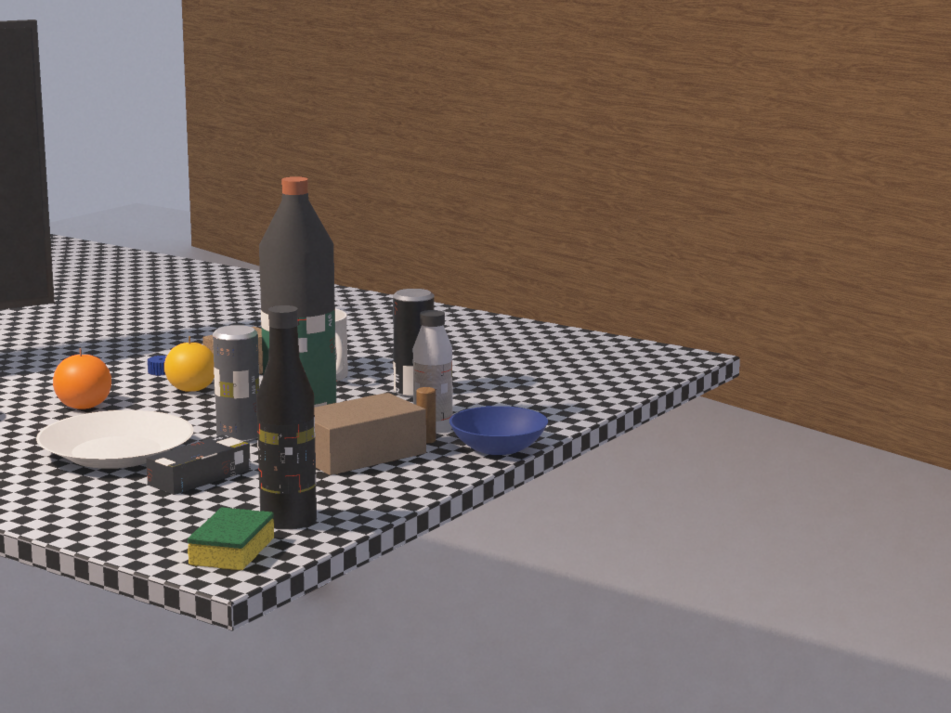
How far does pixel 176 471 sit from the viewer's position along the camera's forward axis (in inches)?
80.37

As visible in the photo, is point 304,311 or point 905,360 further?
point 905,360

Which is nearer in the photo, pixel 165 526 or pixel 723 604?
pixel 165 526

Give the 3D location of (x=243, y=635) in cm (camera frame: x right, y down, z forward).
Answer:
(-48.7, 58.7, 390.8)

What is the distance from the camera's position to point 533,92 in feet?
19.177

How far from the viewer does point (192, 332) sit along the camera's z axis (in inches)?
106.19

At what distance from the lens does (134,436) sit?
222.7cm

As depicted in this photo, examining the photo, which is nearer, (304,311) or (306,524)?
(306,524)

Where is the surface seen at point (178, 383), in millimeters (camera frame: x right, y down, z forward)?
(-382, 35, 2395)

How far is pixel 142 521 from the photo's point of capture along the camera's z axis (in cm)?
196.9

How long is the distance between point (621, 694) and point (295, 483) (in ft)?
6.079

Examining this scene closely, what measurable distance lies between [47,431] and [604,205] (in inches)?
144.42

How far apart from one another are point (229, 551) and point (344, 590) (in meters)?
2.324

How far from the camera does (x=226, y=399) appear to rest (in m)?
2.199

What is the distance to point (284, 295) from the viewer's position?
7.117 feet

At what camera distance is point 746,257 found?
5.313 m

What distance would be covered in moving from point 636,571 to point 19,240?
2157 millimetres
